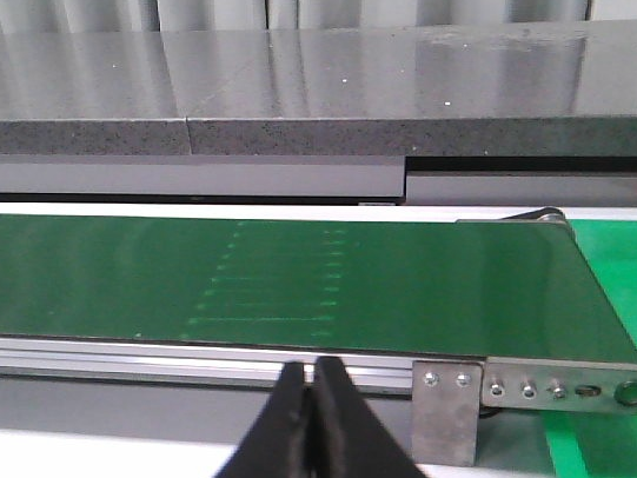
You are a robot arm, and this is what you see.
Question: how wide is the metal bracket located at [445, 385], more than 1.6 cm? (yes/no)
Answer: yes

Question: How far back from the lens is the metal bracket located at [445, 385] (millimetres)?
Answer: about 294 mm

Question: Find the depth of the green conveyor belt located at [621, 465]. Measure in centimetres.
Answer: about 31.0 cm

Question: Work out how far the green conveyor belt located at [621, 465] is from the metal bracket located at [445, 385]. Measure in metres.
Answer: about 0.108 m

